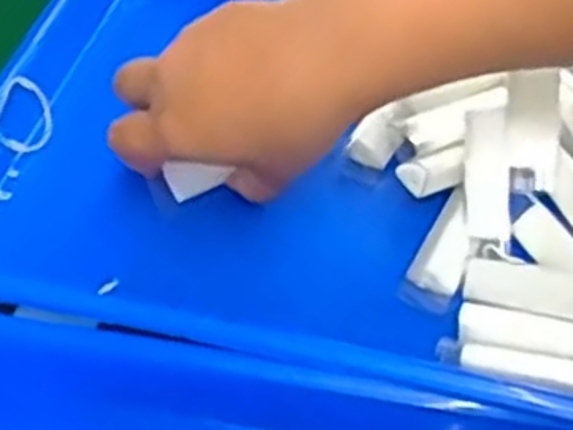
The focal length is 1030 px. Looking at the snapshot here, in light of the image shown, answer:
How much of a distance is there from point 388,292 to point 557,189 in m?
0.087

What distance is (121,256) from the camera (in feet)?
1.497

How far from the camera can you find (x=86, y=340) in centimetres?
40.8

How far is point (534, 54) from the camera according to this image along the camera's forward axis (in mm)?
361

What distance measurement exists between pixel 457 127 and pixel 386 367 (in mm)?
117

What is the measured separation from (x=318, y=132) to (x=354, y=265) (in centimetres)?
7.8

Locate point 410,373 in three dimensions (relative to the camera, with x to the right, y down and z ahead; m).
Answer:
(0.046, 0.059, 0.380)

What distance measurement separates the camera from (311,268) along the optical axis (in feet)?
1.476

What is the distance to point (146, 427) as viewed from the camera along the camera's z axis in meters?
0.401

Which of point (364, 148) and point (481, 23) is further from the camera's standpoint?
point (364, 148)

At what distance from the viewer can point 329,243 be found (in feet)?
1.495

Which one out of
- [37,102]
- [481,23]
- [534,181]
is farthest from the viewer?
[37,102]

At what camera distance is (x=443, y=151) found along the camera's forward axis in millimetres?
441

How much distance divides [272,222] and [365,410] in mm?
112

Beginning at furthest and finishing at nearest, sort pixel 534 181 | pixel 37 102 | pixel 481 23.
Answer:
pixel 37 102, pixel 534 181, pixel 481 23

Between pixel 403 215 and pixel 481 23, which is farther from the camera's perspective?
pixel 403 215

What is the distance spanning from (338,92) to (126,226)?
136mm

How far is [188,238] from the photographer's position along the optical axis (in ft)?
1.516

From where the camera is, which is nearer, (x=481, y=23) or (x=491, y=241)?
(x=481, y=23)

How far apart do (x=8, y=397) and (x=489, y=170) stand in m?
0.219

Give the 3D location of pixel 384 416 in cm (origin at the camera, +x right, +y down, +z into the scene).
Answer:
(3.7, 7.6, 38.6)

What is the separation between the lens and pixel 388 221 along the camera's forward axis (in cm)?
45.3

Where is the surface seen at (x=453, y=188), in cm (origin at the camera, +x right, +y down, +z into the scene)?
(7.2, -1.2, 44.4)
